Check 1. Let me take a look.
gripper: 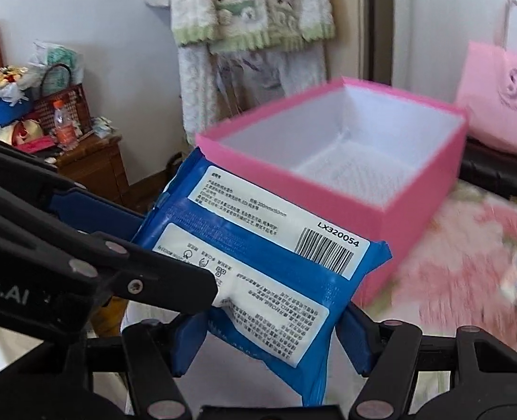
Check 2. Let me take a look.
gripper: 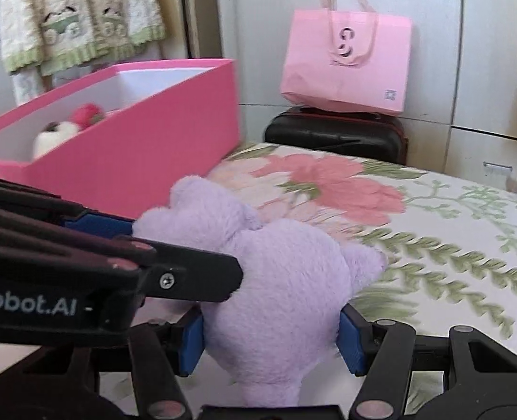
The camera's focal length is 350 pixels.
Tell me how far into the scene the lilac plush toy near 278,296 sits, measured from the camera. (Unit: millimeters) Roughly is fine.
123 mm.

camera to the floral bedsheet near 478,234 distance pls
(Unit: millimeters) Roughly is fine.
274 mm.

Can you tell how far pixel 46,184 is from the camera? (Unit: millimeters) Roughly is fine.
197 mm.

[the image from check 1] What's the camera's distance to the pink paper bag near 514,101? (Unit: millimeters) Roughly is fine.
703 mm.

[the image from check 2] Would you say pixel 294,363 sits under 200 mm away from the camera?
Yep.

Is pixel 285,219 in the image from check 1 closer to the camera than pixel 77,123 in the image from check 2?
Yep.

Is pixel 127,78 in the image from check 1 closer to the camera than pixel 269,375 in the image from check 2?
Nope.

